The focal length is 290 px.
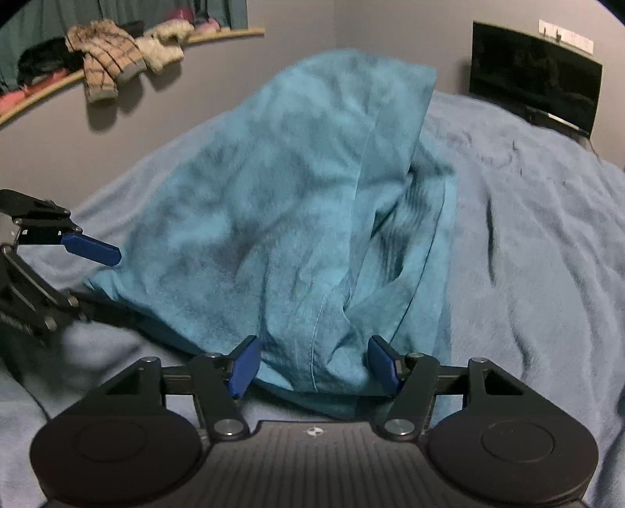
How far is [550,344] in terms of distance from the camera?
19.6 cm

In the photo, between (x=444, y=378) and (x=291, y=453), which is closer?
(x=291, y=453)

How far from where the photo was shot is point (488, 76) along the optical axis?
112.5 centimetres

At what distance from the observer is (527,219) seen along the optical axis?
12.32 inches

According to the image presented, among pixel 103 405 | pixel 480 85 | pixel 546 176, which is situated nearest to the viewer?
pixel 103 405

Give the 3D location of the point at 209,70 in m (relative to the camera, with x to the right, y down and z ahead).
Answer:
(-0.615, -1.225, 1.361)

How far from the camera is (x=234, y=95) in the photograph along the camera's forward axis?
1575mm

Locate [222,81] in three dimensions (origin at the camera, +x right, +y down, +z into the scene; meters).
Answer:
(-0.553, -1.198, 1.465)

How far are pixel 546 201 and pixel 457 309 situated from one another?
0.326 m

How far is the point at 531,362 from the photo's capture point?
0.190 meters

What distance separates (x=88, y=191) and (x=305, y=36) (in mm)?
1826

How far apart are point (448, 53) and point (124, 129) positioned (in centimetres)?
202.9

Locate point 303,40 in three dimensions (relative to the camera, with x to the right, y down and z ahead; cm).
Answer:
(-5.9, -173.9, 165.0)

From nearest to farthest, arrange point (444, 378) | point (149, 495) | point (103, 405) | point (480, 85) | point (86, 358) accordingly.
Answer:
point (149, 495) → point (103, 405) → point (444, 378) → point (86, 358) → point (480, 85)

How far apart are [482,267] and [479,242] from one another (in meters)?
0.040

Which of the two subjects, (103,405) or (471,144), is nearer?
(103,405)

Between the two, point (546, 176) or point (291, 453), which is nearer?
point (291, 453)

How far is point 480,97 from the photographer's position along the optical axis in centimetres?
125.2

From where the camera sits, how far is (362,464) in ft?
0.154

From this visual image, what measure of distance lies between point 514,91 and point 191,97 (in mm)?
1860

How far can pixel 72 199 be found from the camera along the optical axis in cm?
116.0

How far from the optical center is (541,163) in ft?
1.465

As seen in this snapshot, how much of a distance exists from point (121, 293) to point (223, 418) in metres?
0.182
